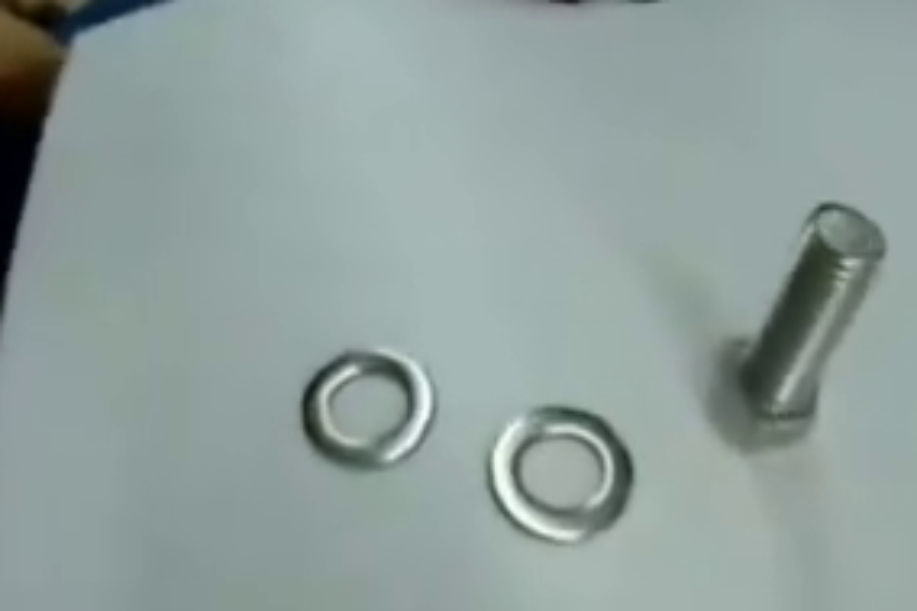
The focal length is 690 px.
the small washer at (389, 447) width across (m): 0.036
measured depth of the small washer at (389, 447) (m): 0.176
